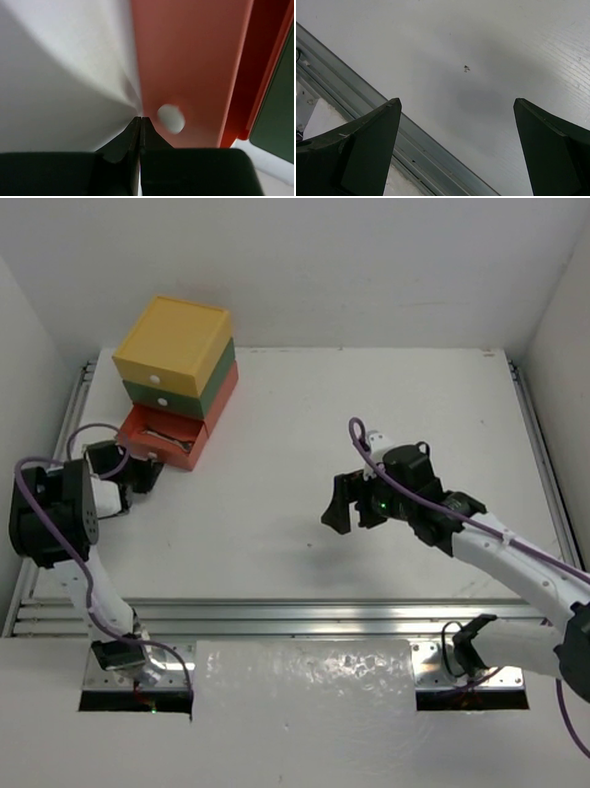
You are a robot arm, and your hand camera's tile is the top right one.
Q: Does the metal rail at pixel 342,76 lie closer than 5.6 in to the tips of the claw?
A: No
